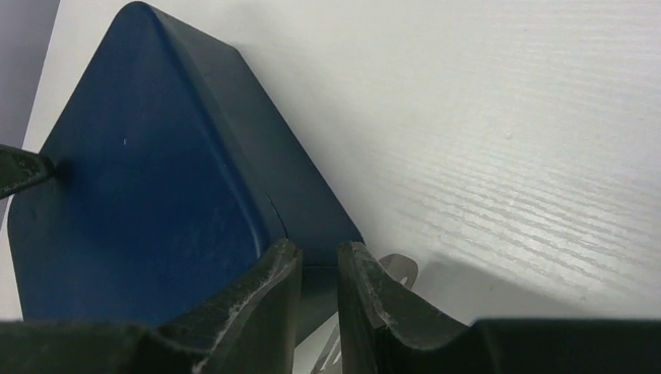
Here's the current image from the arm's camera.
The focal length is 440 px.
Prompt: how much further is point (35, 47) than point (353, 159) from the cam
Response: 28.2 centimeters

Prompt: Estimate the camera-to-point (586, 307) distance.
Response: 14.3 centimeters

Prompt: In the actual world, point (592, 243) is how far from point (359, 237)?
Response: 8.9 centimeters

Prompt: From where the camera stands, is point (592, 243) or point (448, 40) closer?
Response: Point (592, 243)

